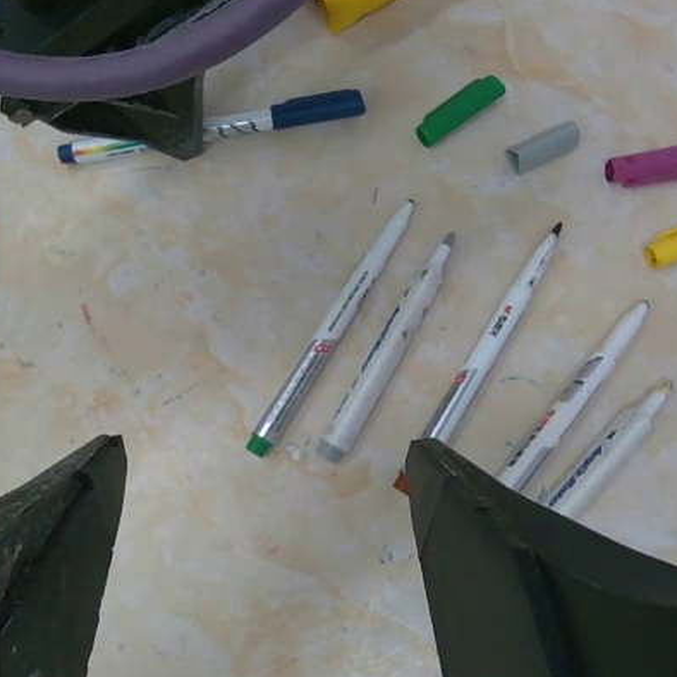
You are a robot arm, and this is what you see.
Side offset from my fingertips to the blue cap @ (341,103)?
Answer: right 1.2 in
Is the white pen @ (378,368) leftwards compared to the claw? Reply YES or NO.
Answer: NO
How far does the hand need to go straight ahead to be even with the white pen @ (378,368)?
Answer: 3.9 in
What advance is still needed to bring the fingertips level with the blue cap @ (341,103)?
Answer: 7.8 in
